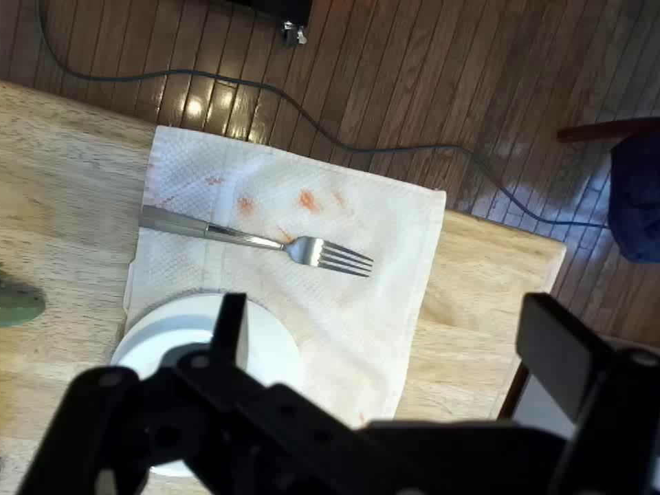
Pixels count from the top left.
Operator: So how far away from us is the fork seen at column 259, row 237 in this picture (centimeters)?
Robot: Approx. 44.1cm.
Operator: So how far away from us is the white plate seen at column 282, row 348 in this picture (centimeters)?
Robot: Approx. 45.2cm.
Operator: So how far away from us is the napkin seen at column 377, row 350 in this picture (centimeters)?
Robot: Approx. 50.5cm.
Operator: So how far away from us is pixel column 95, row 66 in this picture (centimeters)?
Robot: Approx. 119.4cm.
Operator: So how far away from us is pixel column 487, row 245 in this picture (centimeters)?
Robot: Approx. 51.5cm.
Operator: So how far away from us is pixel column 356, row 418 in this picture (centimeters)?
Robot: Approx. 51.5cm.
